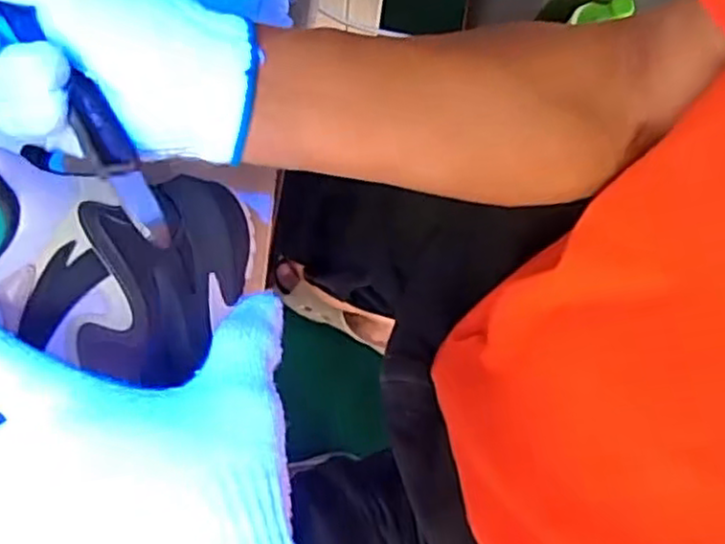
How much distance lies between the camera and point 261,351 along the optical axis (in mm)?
306

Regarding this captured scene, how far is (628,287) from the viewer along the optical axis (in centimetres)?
34.7

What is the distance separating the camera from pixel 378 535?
0.53m

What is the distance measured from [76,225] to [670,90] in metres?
0.29

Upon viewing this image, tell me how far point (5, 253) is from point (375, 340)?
775 millimetres

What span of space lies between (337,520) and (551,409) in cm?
20.7

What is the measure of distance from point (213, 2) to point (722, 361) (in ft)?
1.16

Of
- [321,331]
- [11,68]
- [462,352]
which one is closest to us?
[11,68]

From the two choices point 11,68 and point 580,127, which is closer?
point 11,68

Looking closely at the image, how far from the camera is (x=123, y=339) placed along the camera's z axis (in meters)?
0.31

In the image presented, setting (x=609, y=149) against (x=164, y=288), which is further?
(x=609, y=149)

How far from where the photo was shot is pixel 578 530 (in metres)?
0.36

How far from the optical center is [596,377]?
0.37m

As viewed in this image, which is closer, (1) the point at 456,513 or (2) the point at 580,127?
(2) the point at 580,127

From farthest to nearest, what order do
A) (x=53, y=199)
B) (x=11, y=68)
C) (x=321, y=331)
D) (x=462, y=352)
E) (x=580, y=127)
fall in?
(x=321, y=331), (x=462, y=352), (x=580, y=127), (x=53, y=199), (x=11, y=68)

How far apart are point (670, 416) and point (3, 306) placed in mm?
287

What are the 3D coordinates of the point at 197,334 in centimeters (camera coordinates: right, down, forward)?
(-7.6, 2.8, 32.0)

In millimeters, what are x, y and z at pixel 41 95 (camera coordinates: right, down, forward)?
(-137, -75, 285)

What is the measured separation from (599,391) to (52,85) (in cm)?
29.3

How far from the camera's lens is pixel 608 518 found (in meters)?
0.34

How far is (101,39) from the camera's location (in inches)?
11.46

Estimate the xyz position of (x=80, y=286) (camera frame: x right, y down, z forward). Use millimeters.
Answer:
(-125, 6, 306)

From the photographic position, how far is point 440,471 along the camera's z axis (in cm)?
52.4
